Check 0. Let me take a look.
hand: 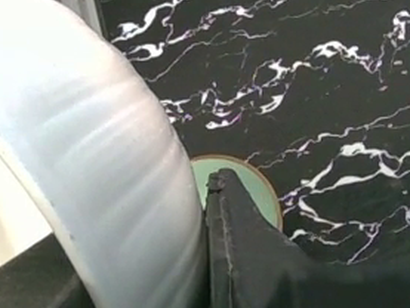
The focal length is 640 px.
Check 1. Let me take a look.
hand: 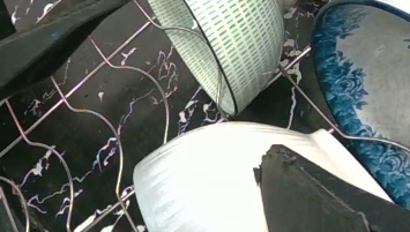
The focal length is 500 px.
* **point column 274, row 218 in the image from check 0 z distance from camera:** 53.5 centimetres
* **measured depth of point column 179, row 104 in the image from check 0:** 63.5 centimetres
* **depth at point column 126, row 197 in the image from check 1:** 33.1 centimetres
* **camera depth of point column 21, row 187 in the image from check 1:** 36.7 centimetres
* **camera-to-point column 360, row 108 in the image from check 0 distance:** 56.9 centimetres
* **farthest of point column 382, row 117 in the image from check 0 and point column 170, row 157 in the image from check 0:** point column 382, row 117 in the image from check 0
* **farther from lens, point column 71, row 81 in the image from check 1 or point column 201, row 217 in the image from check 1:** point column 71, row 81 in the image from check 1
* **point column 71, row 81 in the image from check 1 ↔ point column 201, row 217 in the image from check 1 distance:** 25.4 centimetres
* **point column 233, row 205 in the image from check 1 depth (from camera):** 15.5 centimetres
